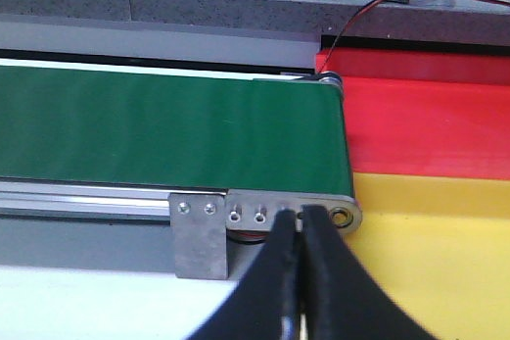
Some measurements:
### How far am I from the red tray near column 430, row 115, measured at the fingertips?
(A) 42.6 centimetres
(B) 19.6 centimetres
A

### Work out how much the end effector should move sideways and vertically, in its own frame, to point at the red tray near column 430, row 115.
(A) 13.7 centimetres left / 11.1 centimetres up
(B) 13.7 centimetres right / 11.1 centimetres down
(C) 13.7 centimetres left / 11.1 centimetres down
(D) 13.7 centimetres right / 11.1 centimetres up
B

